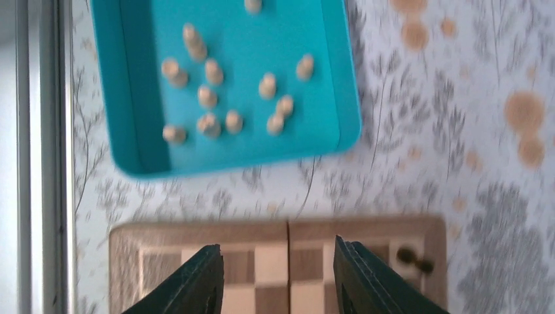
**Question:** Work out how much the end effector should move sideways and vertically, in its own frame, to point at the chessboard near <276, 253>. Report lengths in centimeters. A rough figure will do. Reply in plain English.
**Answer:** It's 1 centimetre to the left and 10 centimetres down.

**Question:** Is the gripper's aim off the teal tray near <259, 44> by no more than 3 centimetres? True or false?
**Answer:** False

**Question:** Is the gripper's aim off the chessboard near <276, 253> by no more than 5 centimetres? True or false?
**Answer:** False

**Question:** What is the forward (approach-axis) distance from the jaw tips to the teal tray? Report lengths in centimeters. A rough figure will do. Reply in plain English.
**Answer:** Looks like 21 centimetres.

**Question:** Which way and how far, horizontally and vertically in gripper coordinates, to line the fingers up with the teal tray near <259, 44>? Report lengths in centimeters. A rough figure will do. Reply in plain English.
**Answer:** In the gripper frame, pointing the fingers straight at the teal tray near <259, 44> calls for a shift of 3 centimetres left and 6 centimetres up.

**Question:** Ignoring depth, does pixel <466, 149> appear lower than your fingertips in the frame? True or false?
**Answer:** False.

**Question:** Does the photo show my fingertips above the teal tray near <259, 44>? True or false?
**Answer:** False.

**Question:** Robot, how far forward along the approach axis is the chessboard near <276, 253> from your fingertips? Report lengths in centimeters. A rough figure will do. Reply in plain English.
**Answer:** Looks like 11 centimetres.

